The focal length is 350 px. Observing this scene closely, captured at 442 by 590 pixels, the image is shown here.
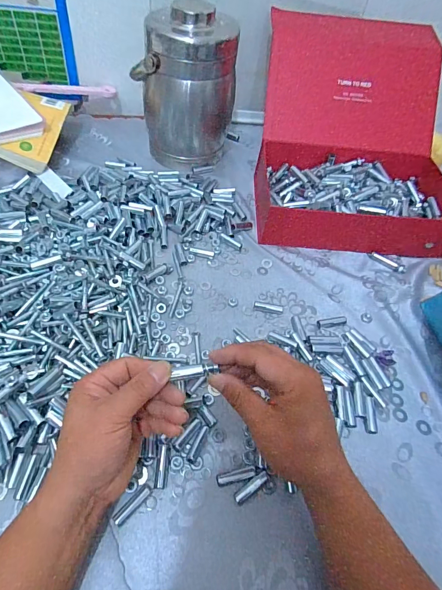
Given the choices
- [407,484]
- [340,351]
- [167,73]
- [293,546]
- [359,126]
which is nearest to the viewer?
[293,546]

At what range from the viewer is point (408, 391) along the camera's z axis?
1.460ft

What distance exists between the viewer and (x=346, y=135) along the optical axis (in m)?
0.635

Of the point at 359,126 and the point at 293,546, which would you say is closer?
the point at 293,546

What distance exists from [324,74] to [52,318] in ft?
1.947

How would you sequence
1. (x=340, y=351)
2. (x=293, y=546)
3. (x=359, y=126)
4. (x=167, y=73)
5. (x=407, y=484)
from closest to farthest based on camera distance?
(x=293, y=546) < (x=407, y=484) < (x=340, y=351) < (x=167, y=73) < (x=359, y=126)

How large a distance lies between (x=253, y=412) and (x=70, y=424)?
148mm

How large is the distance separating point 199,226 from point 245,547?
41.2cm

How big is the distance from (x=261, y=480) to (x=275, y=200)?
406 millimetres

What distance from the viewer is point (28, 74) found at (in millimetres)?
673

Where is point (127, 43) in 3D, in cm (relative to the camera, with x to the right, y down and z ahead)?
(-18.3, -49.1, 65.3)

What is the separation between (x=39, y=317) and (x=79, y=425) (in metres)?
0.189

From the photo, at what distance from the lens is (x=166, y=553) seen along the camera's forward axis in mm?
317

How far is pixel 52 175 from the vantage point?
57.6cm

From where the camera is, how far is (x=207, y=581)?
0.313 m

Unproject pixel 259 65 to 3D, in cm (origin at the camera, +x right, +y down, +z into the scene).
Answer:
(8.0, -49.0, 73.4)

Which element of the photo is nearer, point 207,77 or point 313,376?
point 313,376

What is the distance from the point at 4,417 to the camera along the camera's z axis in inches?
13.35

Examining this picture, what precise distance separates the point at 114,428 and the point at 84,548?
0.319 ft

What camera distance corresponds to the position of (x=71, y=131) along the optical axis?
674mm

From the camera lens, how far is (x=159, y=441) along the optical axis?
1.175 feet

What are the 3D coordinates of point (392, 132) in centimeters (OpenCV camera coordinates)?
(30.1, -28.8, 63.0)
